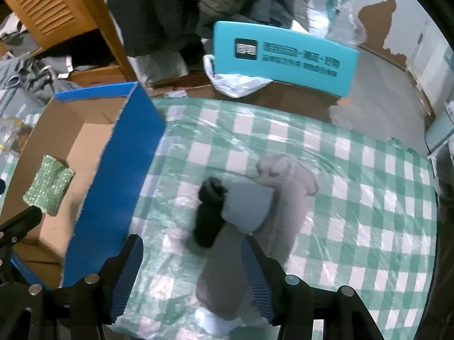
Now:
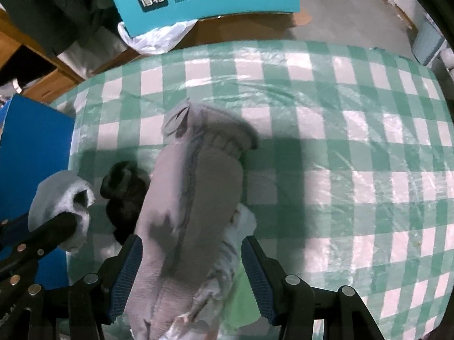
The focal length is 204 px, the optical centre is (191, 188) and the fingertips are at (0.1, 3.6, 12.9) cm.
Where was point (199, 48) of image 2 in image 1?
[284, 114]
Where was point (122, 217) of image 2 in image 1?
[210, 220]
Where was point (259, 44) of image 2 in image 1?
[322, 125]
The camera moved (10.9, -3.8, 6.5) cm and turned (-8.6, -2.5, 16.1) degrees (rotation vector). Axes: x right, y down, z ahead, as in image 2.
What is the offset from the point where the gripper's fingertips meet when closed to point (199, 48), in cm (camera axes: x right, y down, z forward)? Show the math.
Same point in image 1: (284, 114)
Lens distortion: too large to triangulate
Depth ≈ 20.4 cm
Right of the camera ≈ 1.0 cm
Down from the camera ≈ -17.0 cm
From the fingertips = (right, down, depth) - fingertips = (1.0, -17.0, 20.4) - (0.1, 3.6, 12.9) = (0.9, -20.6, 7.5) cm
Between the fingers? no
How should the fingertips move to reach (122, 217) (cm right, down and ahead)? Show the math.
Same point in image 1: (210, 220)
Lens distortion: small
With the camera's turn undone = (210, 220) rotated by (8.6, 2.5, -16.1) degrees = (223, 182)
Disparity in x = 223 - 122 = 101 px
Pixels from centre = 223 - 191 = 32 px
Depth = (focal length × move right - pixels from centre × move ahead) / disparity = (204 × 10.9 - 32 × 6.5) / 101 = (2223.6 - 208) / 101 = 2015.6 / 101 = 20.0 cm
Right of the camera ≈ -7.0 cm
Down from the camera ≈ 3.0 cm
From the fingertips = (right, down, depth) - fingertips = (-7.0, 3.0, 20.0) - (0.1, 3.6, 12.9) = (-7.1, -0.6, 7.1) cm
Between the fingers? no
